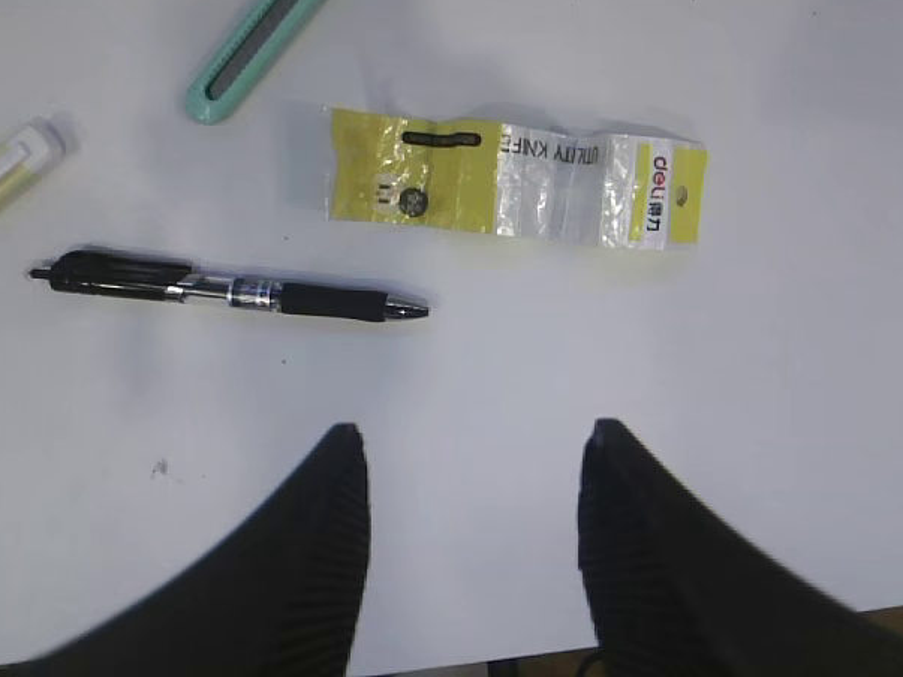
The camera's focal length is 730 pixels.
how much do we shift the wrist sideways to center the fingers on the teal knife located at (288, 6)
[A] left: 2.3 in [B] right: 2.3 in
A
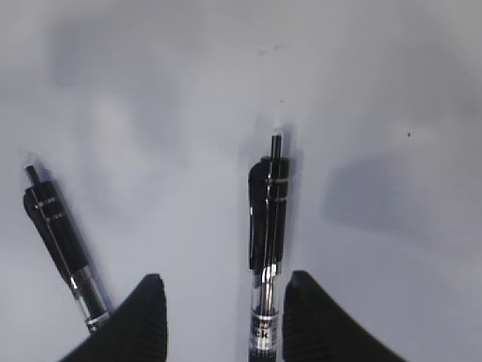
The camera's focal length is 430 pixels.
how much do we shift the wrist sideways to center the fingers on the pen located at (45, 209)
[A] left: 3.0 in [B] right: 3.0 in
A
